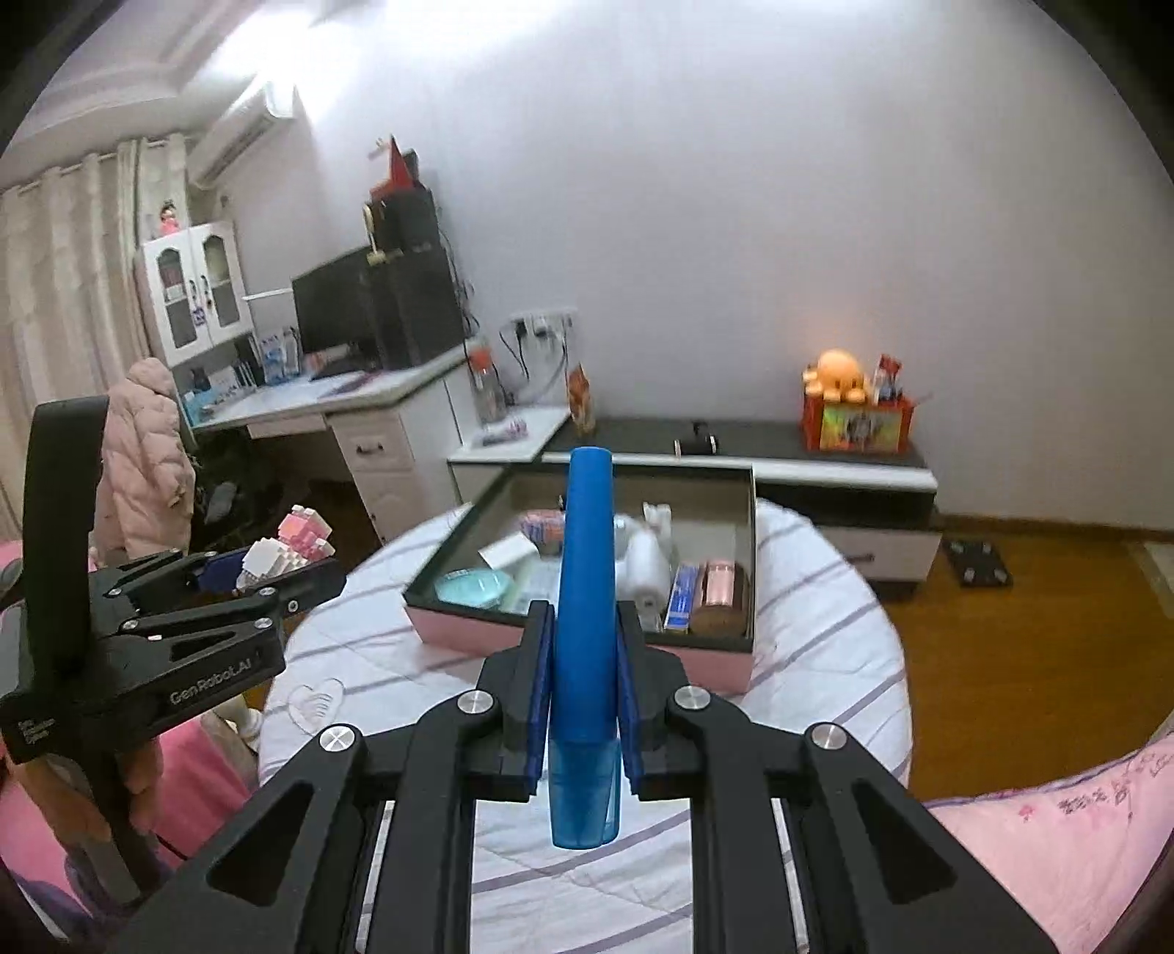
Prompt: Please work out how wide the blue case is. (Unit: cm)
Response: Somewhere near 1.5 cm.

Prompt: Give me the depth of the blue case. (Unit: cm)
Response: Its depth is about 11.4 cm.

